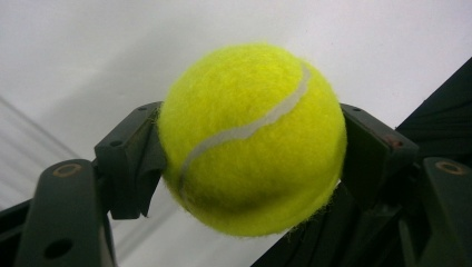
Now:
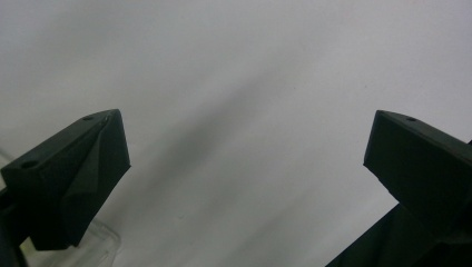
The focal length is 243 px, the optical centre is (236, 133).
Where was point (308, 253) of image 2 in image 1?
hidden
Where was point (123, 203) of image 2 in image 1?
hidden
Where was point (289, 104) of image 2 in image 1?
hidden
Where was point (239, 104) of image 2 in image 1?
hidden
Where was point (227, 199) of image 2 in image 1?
hidden
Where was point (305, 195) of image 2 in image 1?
hidden
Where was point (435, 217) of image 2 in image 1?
on the gripper
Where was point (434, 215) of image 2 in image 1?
on the gripper
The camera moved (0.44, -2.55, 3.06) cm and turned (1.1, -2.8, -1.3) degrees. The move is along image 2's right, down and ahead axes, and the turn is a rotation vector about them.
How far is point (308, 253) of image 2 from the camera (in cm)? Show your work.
Same point in image 1: hidden, so can't triangulate
Depth ≈ 19.5 cm
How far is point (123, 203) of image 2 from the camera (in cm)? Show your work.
Same point in image 1: hidden, so can't triangulate
Depth ≈ 15.0 cm
